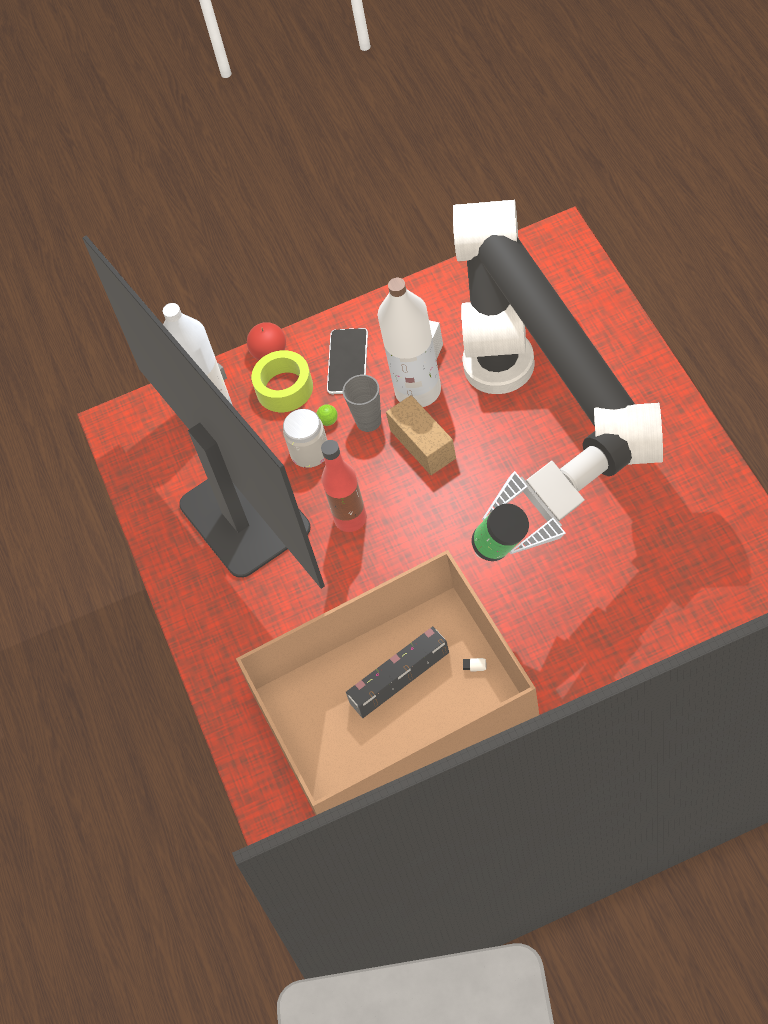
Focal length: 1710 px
How far does the camera sit from the spot at (x=163, y=51) in m? Format: JSON
Answer:
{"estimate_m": 4.68}
How far is the spot at (x=472, y=249) from where the picture was taken in m? Format: JSON
Answer:
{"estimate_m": 3.04}
How long would a straight line from the bottle at (x=409, y=344) to the box at (x=397, y=672) be in m? Format: JSON
Answer:
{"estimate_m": 0.59}
camera to the cup at (x=363, y=401) distance pls
Use m. Format: JSON
Answer:
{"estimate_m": 3.19}
distance from camera to the spot at (x=334, y=484) in m? Format: JSON
Answer:
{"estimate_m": 2.96}
Pick the farther one: the bottle at (x=409, y=344) or the spot at (x=404, y=83). Format: JSON
Answer:
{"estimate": "spot at (x=404, y=83)"}
What distance is the box at (x=397, y=672) from the camera at in m? Format: JSON
Answer:
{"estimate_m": 2.87}
